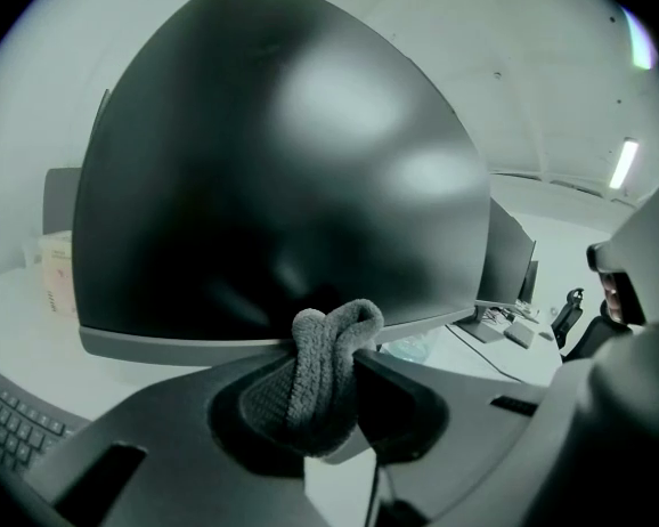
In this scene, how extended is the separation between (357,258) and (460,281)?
0.217 meters

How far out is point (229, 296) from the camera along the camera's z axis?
3.43 inches

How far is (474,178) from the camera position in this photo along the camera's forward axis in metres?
0.227

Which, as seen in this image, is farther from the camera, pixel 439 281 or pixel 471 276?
pixel 471 276

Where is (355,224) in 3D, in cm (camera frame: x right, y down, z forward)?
(1.8, -2.8, 12.1)

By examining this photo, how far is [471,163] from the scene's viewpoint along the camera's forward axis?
8.58 inches

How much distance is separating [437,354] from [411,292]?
0.338 m

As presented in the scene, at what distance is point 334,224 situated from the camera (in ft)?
0.371

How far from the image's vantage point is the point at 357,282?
13.0cm

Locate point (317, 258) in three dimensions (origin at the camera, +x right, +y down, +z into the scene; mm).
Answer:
(-8, -3, 111)

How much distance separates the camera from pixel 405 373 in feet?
0.208

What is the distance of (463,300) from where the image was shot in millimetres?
260

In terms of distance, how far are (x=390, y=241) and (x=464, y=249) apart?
17.8cm

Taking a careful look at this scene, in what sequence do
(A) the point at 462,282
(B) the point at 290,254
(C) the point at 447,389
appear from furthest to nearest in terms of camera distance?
(A) the point at 462,282 → (B) the point at 290,254 → (C) the point at 447,389

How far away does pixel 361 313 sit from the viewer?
0.335 feet

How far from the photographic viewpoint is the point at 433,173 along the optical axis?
16.3 cm

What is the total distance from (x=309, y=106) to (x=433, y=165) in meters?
0.147

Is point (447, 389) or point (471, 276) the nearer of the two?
point (447, 389)

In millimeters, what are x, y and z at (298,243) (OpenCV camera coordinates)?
(-19, -12, 103)

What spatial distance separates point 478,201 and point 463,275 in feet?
0.454

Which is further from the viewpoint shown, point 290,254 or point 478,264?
point 478,264

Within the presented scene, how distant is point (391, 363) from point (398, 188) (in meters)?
0.133

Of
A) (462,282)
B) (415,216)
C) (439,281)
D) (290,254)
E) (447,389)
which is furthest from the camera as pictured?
(462,282)
